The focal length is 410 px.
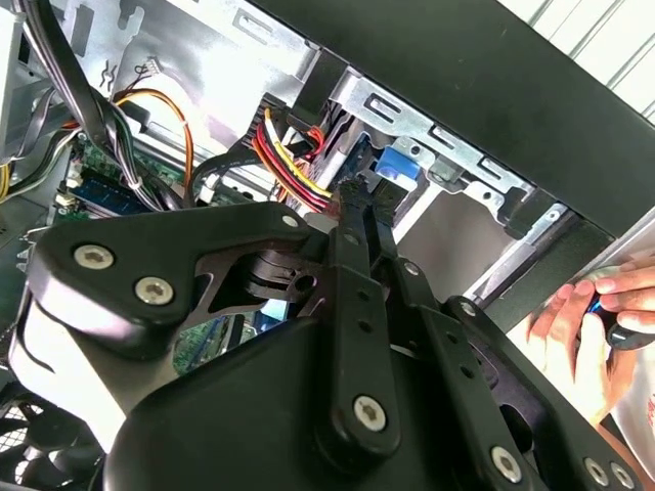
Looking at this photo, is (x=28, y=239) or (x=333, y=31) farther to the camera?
(x=28, y=239)

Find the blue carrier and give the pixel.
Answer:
(394, 169)

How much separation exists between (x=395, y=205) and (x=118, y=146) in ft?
0.53

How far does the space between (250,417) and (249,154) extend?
0.683ft

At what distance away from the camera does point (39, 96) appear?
0.22 metres

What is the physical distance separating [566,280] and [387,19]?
12.2 cm

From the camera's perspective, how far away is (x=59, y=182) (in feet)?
0.98

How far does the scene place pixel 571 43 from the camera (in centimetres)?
27.5

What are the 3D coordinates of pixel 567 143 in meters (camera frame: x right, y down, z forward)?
(0.081, -0.033, 0.135)

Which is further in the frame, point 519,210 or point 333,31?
point 519,210

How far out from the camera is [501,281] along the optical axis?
0.17m

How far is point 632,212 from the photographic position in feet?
0.48

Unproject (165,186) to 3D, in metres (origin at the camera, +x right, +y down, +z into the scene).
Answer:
(-0.103, -0.037, 0.261)

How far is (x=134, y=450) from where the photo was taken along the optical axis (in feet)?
0.17

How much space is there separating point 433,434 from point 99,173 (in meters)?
0.32

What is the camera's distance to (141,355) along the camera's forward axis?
0.225 ft

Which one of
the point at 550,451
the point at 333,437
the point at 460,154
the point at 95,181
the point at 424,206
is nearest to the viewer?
the point at 333,437

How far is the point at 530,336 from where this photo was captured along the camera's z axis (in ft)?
1.28
